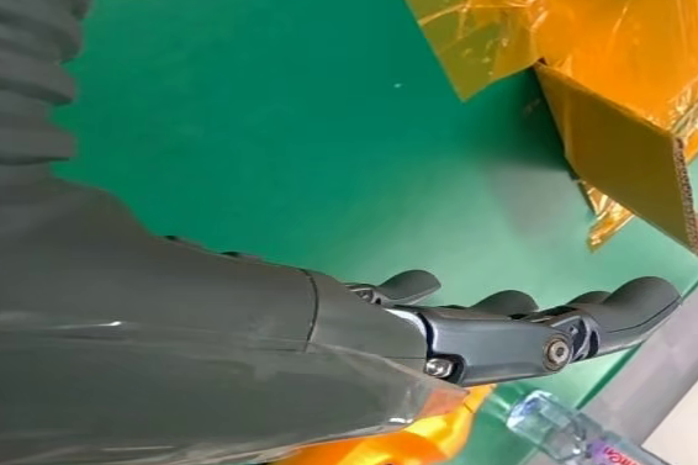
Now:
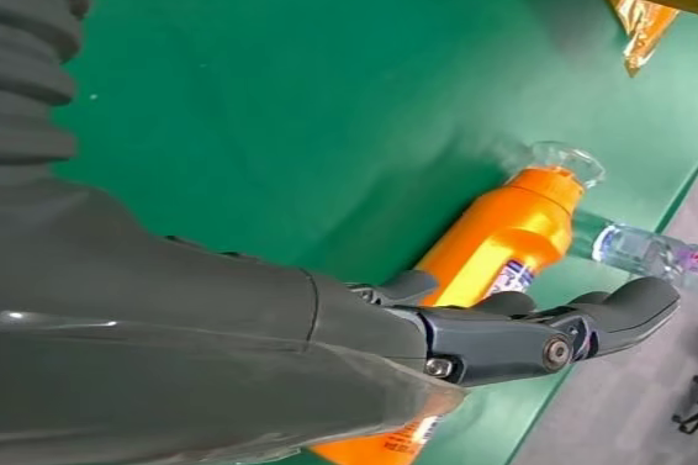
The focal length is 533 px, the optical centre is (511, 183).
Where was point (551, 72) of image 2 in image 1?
[507, 249]
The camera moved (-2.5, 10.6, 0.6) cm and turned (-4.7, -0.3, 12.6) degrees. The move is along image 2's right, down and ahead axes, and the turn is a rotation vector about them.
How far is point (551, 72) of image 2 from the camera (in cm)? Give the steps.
Match in image 1: (507, 249)
Lens distortion: small
Corrected for the turn = (507, 249) rotated by (4.7, 0.3, -12.6) degrees = (519, 204)
Shift in y = 204 - 72 = 132 px
Pixels from centre = 204 - 183 = 21 px
Depth = (focal length · move down - pixels from centre · move ahead) / shift = (533 · 10.6 - 21 · 0.6) / 132 = (5649.8 - 12.6) / 132 = 5637.2 / 132 = 42.7 cm
